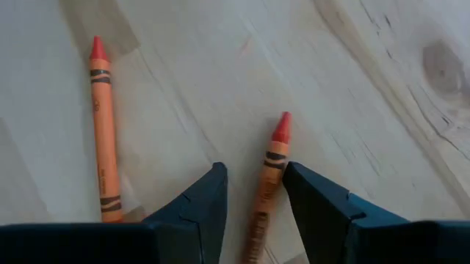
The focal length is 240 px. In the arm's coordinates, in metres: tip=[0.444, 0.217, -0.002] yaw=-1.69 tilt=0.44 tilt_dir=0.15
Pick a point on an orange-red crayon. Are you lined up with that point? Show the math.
Orange-red crayon: pixel (100, 64)
Going straight down, the gripper lands at: (262, 172)
Error right in the image ≈ -0.078 m
Error up in the image ≈ 0.051 m
Image right, in the arm's axes = (cos(yaw), sin(yaw)) = (cos(-1.69), sin(-1.69)) = (-0.119, -0.993)
Image up, in the arm's axes = (-sin(yaw), cos(yaw)) = (0.993, -0.119)
Move = error right · image right + error up · image up = -0.078 · (-0.119, -0.993) + 0.051 · (0.993, -0.119) = (0.060, 0.071) m
Goal = tip + move = (0.444, 0.217) + (0.060, 0.071) = (0.504, 0.288) m
Length of the move = √(0.060² + 0.071²) = 0.093 m
Lined up (within 0.02 m)? 0.093 ≥ 0.02, so no
